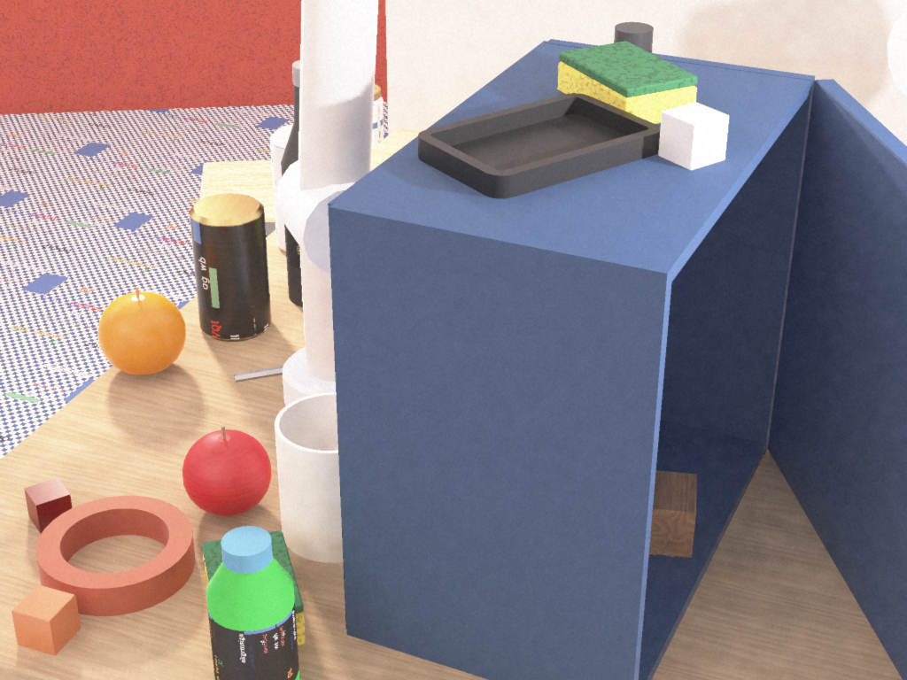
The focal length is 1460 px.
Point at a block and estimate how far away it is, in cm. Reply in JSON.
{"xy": [673, 514], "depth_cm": 102.4}
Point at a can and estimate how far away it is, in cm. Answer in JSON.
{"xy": [231, 266], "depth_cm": 129.4}
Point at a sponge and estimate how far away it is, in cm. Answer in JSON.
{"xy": [626, 79], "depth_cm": 94.1}
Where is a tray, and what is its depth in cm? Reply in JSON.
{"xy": [538, 144], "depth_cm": 90.8}
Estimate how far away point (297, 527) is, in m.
1.046
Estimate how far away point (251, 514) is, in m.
1.102
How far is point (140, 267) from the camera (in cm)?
349.6
